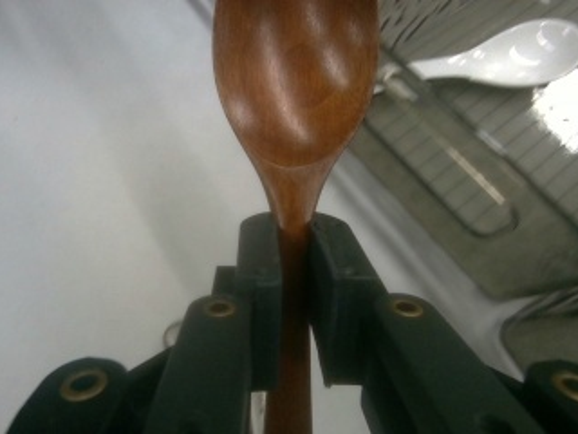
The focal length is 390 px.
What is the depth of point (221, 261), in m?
0.203
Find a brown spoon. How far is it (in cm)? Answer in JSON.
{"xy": [295, 46], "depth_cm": 7.6}
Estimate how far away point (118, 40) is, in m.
0.250
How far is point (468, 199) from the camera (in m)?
0.181
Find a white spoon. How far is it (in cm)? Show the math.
Location: (531, 55)
Edges: (493, 37), (510, 85)
Apparent size = sqrt((510 - 493)^2 + (85 - 37)^2) = 51 px
Real size: about 3.1 cm
Depth = focal length * real size / apparent size = 390 * 3.1 / 51 = 23.7 cm
